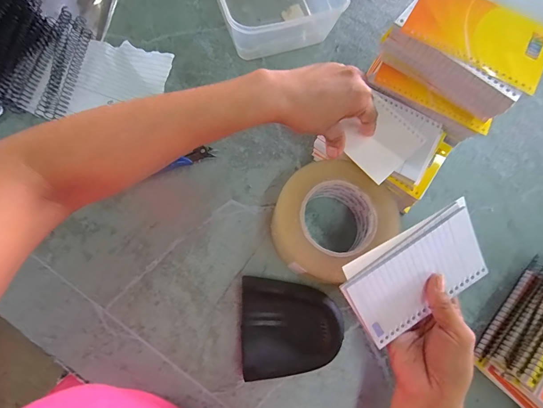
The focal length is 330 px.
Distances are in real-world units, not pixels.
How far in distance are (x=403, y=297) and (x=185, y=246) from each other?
23.2cm

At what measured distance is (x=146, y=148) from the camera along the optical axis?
23.8 centimetres

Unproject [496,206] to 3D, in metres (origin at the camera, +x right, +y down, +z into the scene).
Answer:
(0.279, 0.003, 0.429)

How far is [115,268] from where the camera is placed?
36.1 centimetres

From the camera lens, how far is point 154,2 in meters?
0.472

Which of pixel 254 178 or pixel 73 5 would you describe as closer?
pixel 254 178

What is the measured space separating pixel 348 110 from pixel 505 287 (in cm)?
29.2

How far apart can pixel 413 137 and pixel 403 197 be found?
67 mm

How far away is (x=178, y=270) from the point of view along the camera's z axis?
1.207ft

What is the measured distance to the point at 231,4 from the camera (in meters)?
0.476

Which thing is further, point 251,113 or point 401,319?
point 401,319

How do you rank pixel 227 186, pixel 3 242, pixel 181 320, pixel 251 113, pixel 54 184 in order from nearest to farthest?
pixel 3 242 < pixel 54 184 < pixel 251 113 < pixel 181 320 < pixel 227 186

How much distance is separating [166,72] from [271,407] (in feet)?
1.343

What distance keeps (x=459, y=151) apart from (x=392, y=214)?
16.5 centimetres

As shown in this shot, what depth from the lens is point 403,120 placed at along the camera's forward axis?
37.7 centimetres

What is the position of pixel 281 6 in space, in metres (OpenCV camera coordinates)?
(0.013, -0.291, 0.489)

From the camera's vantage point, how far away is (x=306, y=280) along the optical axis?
0.378 m

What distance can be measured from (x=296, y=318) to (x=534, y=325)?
23.2cm

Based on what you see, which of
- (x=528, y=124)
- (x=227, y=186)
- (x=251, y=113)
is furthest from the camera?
(x=528, y=124)

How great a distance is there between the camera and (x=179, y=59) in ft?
1.441

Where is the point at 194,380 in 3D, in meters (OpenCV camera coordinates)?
(-0.081, 0.185, 0.341)

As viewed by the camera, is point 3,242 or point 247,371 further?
point 247,371

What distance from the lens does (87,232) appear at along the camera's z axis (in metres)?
0.369
